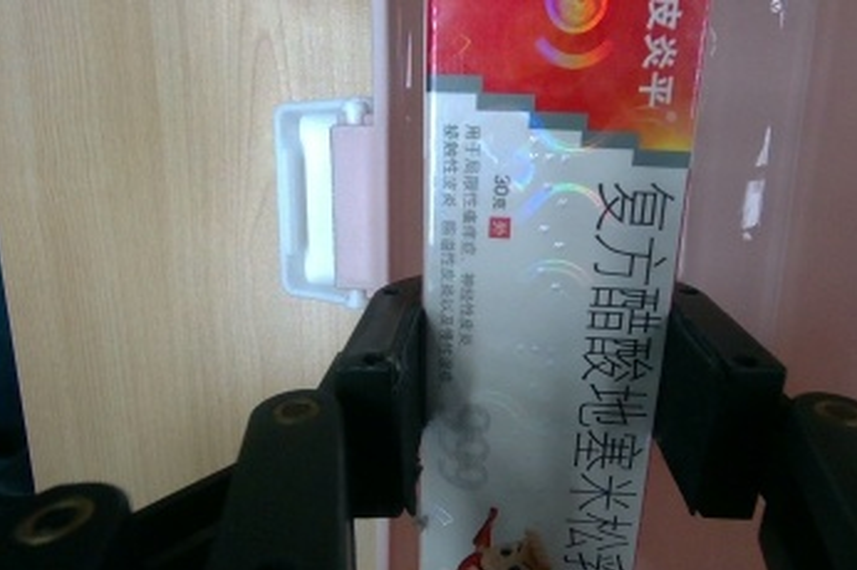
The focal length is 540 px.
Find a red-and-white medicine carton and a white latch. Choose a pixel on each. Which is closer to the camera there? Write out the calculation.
Red-and-white medicine carton: pixel (551, 249), depth ≈ 7.4 cm
White latch: pixel (318, 204), depth ≈ 12.5 cm
Depths: 7.4 < 12.5
Answer: red-and-white medicine carton
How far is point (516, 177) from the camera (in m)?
0.07
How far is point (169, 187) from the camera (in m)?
0.23
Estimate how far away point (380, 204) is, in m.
0.11
